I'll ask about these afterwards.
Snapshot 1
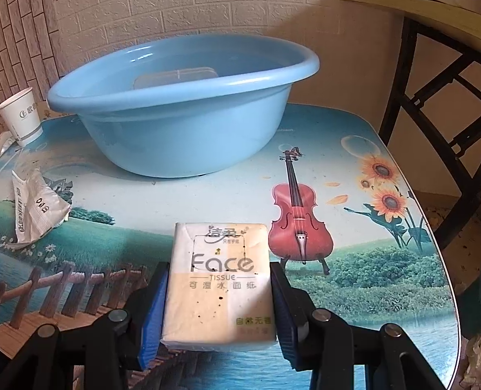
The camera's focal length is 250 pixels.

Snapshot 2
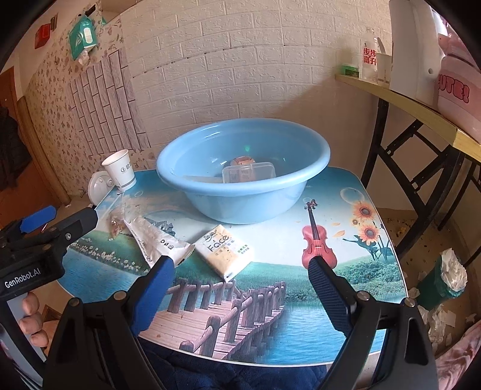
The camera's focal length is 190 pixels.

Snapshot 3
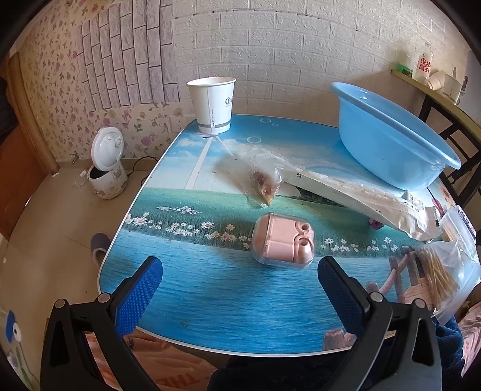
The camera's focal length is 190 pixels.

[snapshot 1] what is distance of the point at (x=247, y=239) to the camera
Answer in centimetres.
11.7
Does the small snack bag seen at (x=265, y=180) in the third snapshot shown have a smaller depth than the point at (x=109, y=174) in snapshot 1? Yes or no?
Yes.
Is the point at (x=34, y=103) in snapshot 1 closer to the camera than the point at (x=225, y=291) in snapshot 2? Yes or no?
No.
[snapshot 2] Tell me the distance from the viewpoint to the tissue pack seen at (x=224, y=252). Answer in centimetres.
20.1
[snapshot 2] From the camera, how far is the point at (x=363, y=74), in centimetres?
40.7
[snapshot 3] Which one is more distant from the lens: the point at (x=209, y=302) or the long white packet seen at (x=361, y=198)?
long white packet seen at (x=361, y=198)
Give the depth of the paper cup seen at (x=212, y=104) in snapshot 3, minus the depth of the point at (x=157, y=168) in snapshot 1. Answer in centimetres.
4.2
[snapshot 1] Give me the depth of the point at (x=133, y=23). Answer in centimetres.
55.9
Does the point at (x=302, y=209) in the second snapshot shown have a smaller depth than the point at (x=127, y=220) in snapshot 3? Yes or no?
No.
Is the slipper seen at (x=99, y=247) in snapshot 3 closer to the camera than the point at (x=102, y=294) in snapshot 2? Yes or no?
No.
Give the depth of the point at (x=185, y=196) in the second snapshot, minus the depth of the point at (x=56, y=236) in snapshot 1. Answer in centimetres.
16.6
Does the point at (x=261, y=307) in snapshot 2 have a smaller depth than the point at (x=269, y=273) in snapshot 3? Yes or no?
No.
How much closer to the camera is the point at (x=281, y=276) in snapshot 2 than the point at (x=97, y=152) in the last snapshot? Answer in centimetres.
42.8
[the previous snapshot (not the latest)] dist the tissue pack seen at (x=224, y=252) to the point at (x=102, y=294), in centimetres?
19.2
